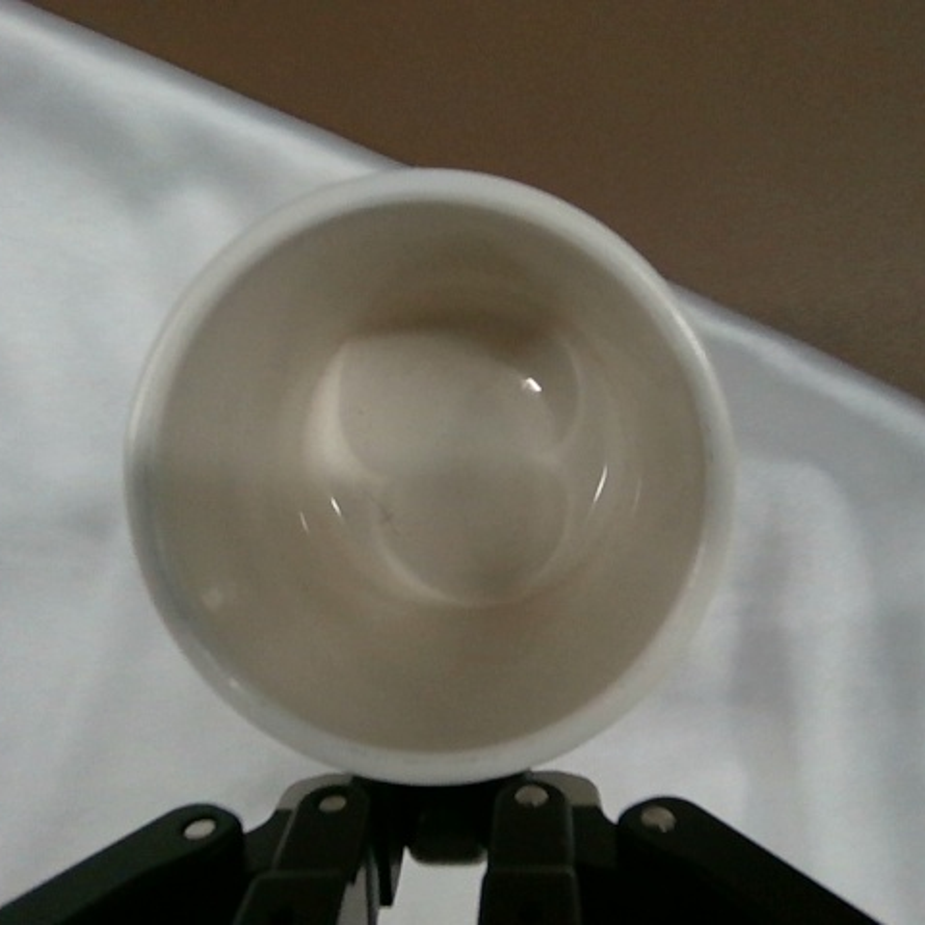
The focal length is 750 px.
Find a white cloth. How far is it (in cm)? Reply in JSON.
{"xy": [887, 702], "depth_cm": 22.6}
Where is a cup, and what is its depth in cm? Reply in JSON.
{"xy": [432, 457], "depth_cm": 17.8}
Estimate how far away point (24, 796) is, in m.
0.232
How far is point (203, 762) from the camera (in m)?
0.231
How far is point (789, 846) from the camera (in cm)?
22.9
